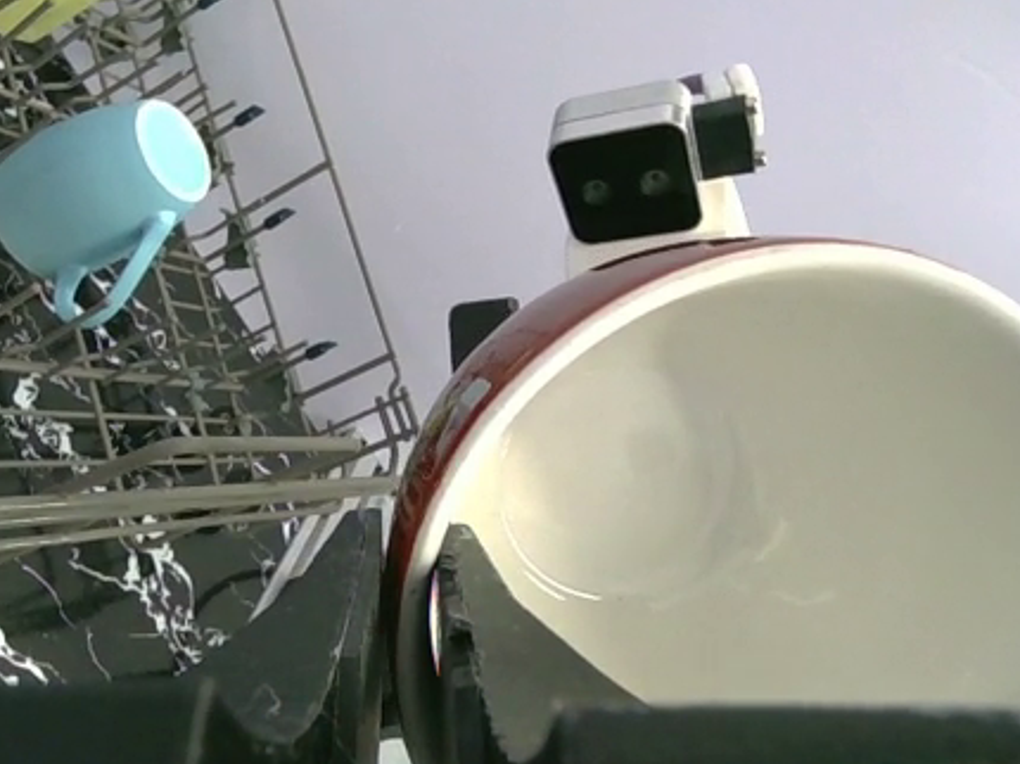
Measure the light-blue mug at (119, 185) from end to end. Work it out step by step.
Actual size ≈ 12.4 cm
Edge pixels: (21, 264), (194, 127)
Size in the image = √((194 - 21)² + (264 - 127)²) = 221 px
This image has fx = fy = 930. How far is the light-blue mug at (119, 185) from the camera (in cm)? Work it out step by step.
Depth = focal length · actual size / size in the image = 930 · 12.4 / 221 = 52.2 cm
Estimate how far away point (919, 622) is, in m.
0.16
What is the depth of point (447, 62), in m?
0.69
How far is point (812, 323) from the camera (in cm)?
14.9
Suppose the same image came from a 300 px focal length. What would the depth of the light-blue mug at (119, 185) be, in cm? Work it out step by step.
Depth = focal length · actual size / size in the image = 300 · 12.4 / 221 = 16.8 cm
